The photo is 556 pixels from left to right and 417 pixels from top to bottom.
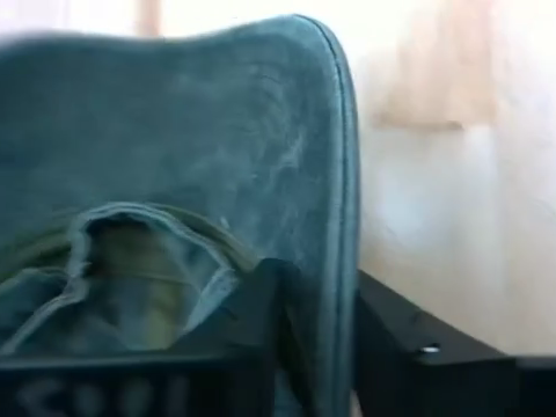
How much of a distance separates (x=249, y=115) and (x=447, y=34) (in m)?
0.093

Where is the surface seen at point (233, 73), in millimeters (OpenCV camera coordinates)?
(-16, -49, 137)

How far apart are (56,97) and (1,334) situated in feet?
0.283

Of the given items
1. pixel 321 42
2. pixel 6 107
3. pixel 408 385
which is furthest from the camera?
pixel 6 107

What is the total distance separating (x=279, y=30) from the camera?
0.416 ft

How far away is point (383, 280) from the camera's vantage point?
0.143 metres

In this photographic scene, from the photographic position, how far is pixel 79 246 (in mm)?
130

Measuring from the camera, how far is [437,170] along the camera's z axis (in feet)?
0.483

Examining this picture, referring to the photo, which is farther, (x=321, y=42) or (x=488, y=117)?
(x=488, y=117)

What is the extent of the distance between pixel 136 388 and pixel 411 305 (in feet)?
0.192

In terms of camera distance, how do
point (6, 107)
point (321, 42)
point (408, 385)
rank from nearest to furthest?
point (408, 385) → point (321, 42) → point (6, 107)

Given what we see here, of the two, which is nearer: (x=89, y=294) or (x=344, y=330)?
(x=344, y=330)

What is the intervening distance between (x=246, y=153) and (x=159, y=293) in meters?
0.057

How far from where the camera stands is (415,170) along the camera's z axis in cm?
14.8

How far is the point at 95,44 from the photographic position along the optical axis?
0.148 metres

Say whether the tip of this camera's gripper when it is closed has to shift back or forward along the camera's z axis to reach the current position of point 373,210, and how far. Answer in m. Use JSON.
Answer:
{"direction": "forward", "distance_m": 0.038}

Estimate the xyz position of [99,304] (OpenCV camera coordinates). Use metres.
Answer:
(-0.061, 0.033, 0.127)

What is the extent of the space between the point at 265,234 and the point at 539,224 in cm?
10.5

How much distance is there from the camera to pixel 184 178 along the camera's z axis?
0.137 m

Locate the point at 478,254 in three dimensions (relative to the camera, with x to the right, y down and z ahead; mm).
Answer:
(76, 17, 140)

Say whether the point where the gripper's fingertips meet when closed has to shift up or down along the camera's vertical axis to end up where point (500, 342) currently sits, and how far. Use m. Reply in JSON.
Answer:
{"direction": "down", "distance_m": 0.028}

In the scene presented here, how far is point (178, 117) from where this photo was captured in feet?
0.467

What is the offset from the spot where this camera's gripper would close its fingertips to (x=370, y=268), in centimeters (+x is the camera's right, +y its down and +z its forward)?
(2.5, 0.3, 3.5)

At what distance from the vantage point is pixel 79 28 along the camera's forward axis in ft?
0.586

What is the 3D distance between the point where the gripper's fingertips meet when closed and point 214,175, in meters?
0.052
